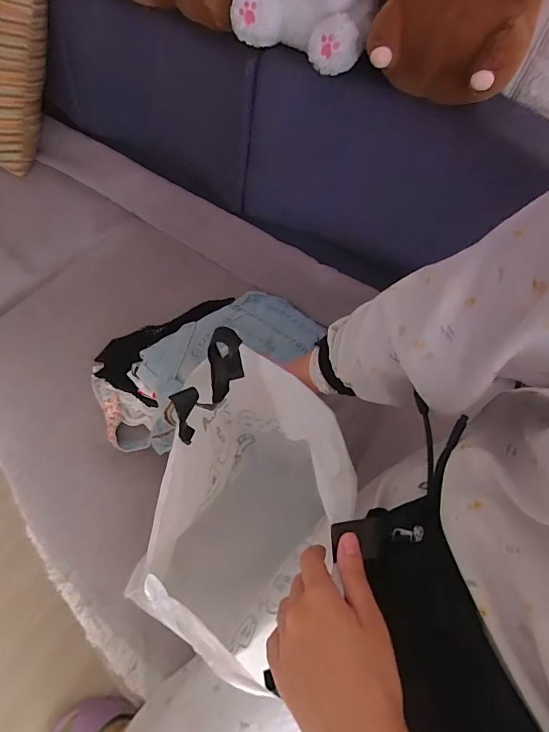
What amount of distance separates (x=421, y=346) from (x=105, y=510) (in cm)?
56.6

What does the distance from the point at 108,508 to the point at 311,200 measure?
673 mm

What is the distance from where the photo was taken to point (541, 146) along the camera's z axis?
1.885ft

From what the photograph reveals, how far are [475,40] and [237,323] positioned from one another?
517 millimetres

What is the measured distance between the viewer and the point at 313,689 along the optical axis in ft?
0.88

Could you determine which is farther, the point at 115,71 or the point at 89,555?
the point at 115,71

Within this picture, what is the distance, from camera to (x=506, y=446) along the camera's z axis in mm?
344

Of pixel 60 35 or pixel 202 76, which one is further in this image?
pixel 60 35

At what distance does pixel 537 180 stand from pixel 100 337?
0.80 m

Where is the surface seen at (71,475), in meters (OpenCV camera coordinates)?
(-0.330, 0.171, 0.670)

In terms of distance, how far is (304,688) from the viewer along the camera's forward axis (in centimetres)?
27.1

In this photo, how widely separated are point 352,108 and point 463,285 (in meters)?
0.48

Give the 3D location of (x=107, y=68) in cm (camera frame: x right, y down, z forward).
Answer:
(-34.4, -61.2, 76.1)

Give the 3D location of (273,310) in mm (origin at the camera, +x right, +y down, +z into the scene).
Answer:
(-5, -106, 736)

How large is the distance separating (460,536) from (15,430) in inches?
26.82

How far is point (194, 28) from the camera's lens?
2.131ft

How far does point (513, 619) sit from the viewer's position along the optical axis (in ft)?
0.94

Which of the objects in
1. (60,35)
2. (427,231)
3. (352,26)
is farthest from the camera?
(60,35)

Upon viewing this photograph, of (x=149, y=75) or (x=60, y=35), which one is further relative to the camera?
(x=60, y=35)

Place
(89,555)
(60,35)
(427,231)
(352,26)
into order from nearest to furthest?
(352,26) → (89,555) → (427,231) → (60,35)

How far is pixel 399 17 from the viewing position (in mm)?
481

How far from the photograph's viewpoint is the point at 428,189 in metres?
0.67

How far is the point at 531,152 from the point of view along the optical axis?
0.57 meters
